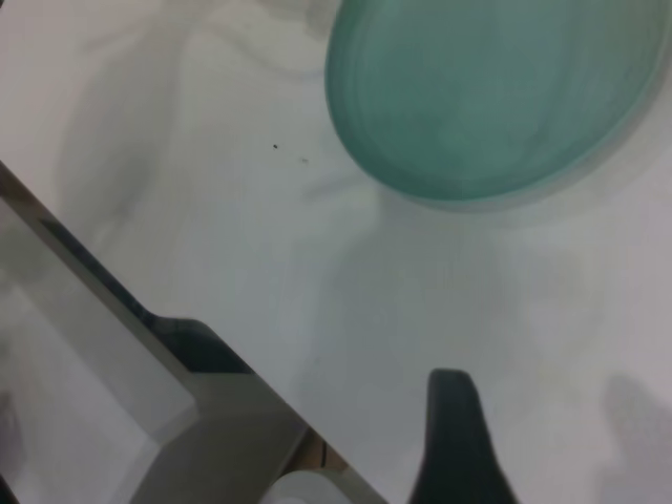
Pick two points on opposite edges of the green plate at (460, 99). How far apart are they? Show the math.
Actual span ~ 17.9 cm
Opposite edges: (328, 100), (642, 100)
Span in pixels = 642 - 328 = 314 px
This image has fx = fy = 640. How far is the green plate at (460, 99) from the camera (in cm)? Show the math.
Distance = focal length * actual span / span in pixels = 640 * 17.9 / 314 = 36.5 cm
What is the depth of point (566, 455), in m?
0.32
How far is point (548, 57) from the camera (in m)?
0.36
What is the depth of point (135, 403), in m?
0.95
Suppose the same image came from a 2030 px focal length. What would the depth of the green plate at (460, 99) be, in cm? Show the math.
Distance = focal length * actual span / span in pixels = 2030 * 17.9 / 314 = 115.7 cm
